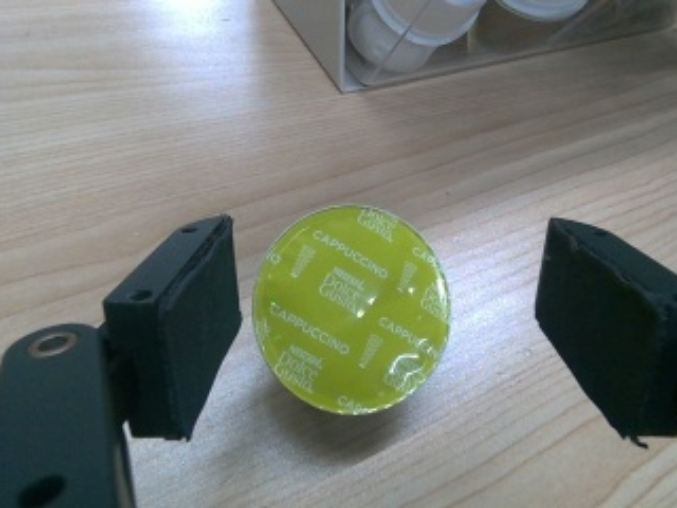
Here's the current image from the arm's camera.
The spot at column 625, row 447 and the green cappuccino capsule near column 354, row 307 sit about 0.102 m from each other.
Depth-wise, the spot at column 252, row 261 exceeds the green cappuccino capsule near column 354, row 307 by 0.052 m.
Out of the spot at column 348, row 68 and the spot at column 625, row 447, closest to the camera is the spot at column 625, row 447.
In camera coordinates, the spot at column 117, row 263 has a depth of 0.157 m.
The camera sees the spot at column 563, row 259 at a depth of 0.094 m.
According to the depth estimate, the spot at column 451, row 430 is 0.137 m from the camera.
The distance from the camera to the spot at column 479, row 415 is 0.140 m.
